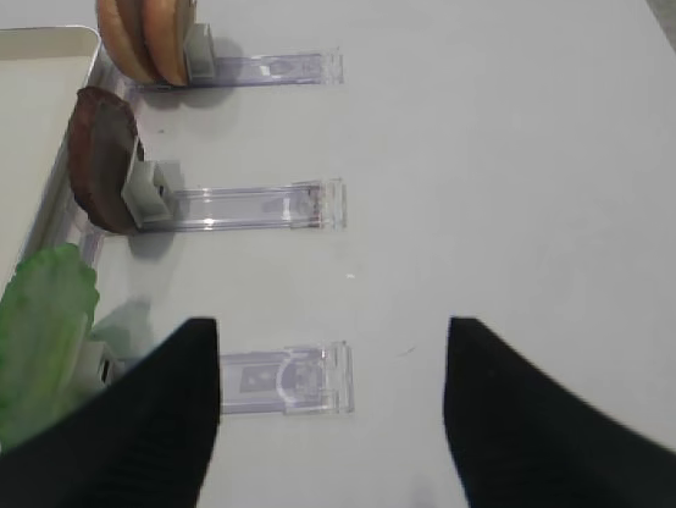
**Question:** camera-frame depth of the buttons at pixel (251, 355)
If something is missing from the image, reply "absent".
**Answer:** absent

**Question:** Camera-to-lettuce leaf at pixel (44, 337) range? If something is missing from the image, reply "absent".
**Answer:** About 279 millimetres.

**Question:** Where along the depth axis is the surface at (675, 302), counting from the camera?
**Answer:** About 365 millimetres.

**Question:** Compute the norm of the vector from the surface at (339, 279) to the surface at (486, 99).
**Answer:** About 203 millimetres.

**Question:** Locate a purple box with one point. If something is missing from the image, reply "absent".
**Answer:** absent

